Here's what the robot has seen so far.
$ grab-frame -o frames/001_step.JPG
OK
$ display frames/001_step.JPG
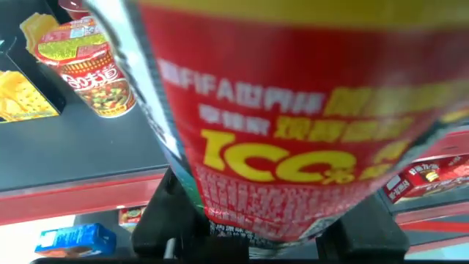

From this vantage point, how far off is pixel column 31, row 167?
301 millimetres

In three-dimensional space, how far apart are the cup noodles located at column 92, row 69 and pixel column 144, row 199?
167 millimetres

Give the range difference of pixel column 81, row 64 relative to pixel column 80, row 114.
-89 millimetres

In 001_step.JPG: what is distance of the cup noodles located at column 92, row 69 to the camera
273 millimetres

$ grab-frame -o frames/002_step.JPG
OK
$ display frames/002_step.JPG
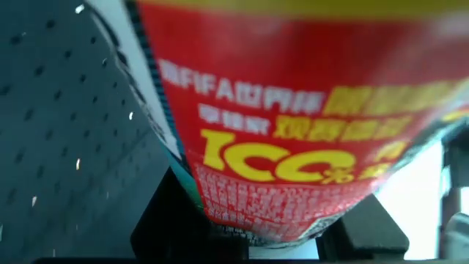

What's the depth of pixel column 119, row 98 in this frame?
248 millimetres

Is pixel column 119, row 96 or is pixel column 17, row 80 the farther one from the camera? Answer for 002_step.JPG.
pixel column 119, row 96

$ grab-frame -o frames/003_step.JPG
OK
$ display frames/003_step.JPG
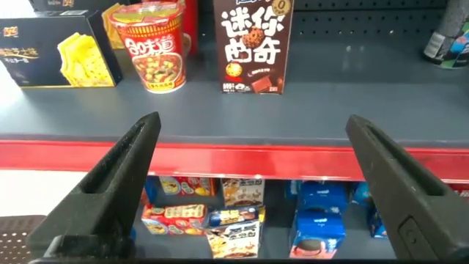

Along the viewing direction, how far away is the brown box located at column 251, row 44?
299 millimetres

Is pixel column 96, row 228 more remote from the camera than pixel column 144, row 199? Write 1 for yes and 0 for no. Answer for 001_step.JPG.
1

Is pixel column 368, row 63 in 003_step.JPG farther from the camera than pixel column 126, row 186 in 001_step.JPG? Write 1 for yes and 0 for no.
1

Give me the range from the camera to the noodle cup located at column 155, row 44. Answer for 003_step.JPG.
307 millimetres

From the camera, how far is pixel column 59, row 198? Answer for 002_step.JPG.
228 millimetres

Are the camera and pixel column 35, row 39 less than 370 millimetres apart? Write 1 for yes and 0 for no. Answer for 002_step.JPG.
1

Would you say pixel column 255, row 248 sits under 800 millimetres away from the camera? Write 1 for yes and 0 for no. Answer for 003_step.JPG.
1

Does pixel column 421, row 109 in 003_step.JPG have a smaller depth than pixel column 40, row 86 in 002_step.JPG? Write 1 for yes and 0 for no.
0

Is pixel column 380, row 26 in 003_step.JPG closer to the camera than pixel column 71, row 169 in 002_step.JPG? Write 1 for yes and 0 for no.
0

